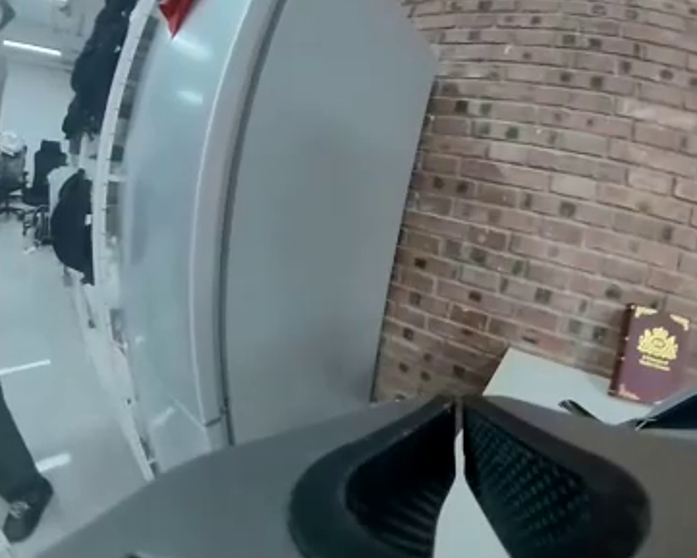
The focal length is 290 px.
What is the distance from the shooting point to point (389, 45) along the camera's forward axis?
1.657ft

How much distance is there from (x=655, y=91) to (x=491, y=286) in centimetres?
68.9

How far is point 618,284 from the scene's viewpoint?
0.497 m

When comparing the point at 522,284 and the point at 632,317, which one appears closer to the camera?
the point at 632,317

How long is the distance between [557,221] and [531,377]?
1.299ft

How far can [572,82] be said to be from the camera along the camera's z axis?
48.4 cm

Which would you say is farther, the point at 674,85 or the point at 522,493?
the point at 674,85

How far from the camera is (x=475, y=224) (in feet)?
2.359

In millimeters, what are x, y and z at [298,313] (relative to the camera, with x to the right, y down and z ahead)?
(-98, 68, 596)

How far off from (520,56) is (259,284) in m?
0.845

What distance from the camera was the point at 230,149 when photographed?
1.261ft

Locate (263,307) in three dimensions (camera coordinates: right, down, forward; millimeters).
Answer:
(-147, 50, 527)

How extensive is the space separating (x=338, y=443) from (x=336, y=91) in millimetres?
543

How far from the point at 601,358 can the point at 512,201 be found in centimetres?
48.4

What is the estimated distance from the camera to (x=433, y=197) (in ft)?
2.591

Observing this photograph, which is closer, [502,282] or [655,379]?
[655,379]

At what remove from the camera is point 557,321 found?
613 mm

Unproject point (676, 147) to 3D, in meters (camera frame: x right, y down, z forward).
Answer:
(0.735, -0.304, 0.345)

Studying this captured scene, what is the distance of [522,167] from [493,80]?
0.274m

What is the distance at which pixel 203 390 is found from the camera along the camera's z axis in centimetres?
46.0

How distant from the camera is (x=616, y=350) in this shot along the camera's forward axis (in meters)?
0.518
